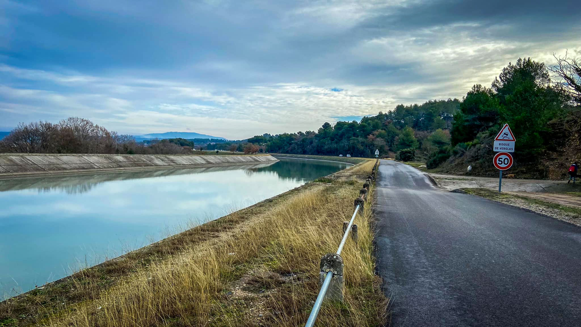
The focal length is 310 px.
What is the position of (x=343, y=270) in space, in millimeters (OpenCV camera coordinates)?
(668, 1351, 3906)

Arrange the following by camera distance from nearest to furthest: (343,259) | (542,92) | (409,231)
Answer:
(343,259), (409,231), (542,92)

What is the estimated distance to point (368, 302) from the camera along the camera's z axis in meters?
3.80

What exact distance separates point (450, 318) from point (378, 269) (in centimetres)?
168

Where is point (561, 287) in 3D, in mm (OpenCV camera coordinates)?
(3554, 1629, 4055)

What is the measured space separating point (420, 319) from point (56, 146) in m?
57.0

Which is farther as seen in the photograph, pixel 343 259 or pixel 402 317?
pixel 343 259

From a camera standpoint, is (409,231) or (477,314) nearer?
(477,314)

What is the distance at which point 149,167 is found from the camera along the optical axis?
156ft

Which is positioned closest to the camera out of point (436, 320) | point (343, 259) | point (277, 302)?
point (436, 320)

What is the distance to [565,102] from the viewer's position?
2034 cm

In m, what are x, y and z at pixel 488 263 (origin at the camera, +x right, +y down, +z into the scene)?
(3.26, 1.64, 5.09)

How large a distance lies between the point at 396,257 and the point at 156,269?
449 centimetres

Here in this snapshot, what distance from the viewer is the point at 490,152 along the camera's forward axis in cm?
2955

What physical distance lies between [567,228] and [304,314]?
7.48 meters

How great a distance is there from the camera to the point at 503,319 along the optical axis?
10.9 feet

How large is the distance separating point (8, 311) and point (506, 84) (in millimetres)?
52440

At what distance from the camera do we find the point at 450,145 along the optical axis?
44.8m

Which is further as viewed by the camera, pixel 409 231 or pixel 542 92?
pixel 542 92

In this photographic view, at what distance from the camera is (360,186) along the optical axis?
20766 millimetres

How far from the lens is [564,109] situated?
74.4 ft

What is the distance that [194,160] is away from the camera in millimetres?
62281

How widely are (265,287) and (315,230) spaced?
2473 millimetres
